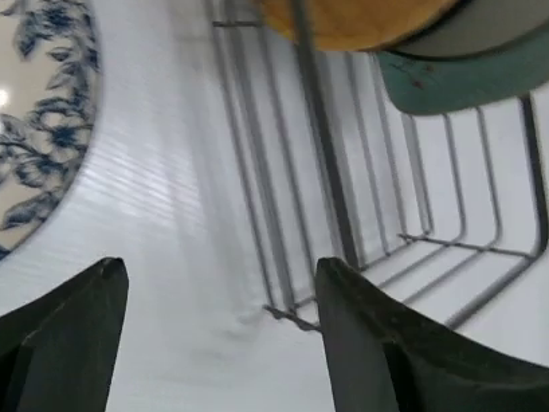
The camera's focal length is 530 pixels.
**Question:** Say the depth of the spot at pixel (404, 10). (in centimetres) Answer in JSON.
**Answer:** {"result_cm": 29.6}

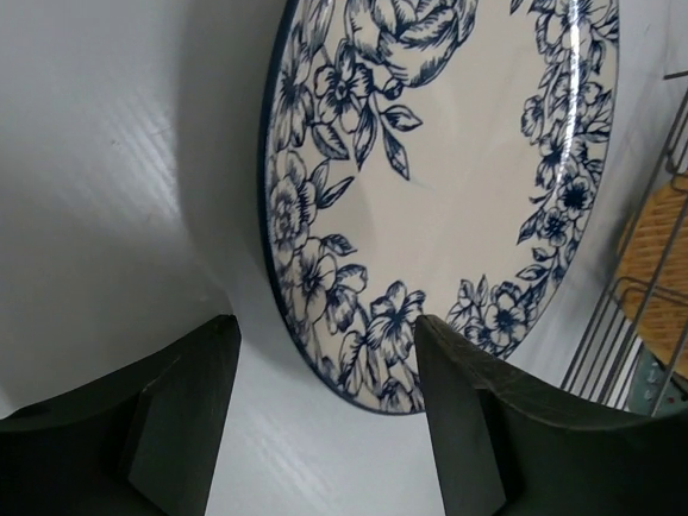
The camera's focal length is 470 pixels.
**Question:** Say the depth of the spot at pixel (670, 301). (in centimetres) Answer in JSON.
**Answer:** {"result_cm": 32.5}

